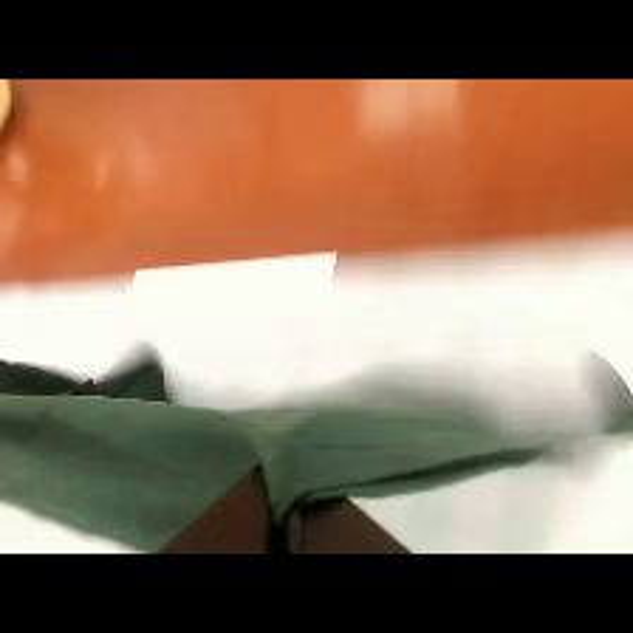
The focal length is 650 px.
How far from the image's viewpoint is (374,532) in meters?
0.141

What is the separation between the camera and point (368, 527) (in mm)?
140
